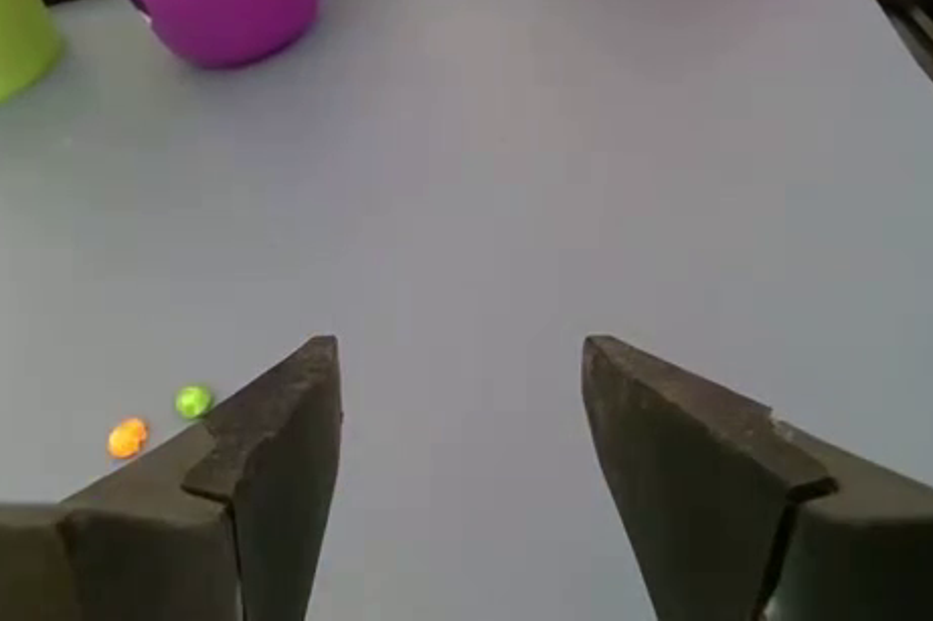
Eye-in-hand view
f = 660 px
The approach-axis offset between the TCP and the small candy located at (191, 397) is 6 inches.
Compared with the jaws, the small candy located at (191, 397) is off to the left.
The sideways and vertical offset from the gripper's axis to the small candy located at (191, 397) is 4 inches to the left and 4 inches down.
